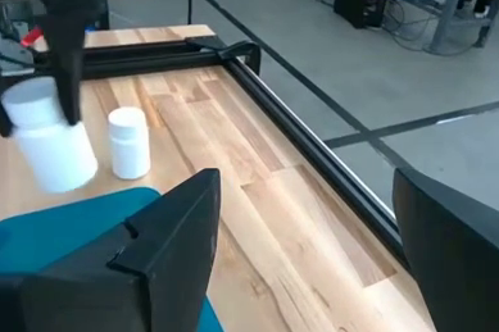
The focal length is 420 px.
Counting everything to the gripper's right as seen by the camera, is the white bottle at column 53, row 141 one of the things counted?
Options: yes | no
no
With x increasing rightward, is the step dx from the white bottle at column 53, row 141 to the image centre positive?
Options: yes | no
yes
